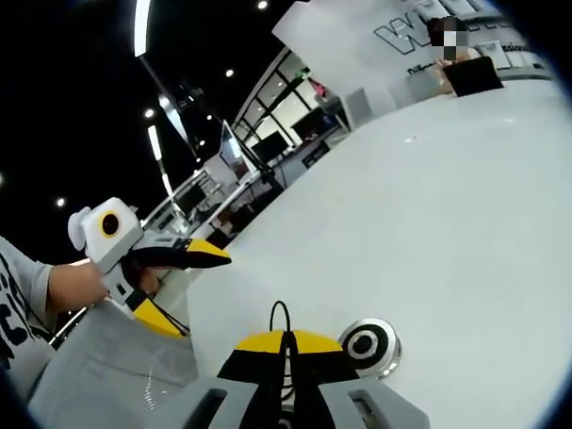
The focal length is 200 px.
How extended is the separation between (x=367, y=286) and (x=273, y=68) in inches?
137.27

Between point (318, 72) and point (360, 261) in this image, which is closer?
point (360, 261)

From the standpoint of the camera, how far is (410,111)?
619mm

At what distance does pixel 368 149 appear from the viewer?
50.8 cm

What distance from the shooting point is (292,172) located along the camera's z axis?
2051 millimetres

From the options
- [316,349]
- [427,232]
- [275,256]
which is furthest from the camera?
[275,256]

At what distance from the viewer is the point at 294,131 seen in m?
3.450

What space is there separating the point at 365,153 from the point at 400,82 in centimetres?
195.1

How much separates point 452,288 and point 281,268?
0.227 meters

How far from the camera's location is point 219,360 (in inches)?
7.08

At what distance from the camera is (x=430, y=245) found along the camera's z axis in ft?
0.466

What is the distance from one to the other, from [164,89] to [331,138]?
1835mm

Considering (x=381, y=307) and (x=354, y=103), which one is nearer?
(x=381, y=307)

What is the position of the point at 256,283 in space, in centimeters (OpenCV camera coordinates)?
(-4.5, 10.5, 29.1)

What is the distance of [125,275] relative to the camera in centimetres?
15.9

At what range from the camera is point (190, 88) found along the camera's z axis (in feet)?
2.247

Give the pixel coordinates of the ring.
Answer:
[279, 316]

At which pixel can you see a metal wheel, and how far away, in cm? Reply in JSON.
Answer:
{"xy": [367, 344], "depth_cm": 9.3}

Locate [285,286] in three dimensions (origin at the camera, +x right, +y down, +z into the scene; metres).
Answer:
(-0.001, 0.090, 0.240)
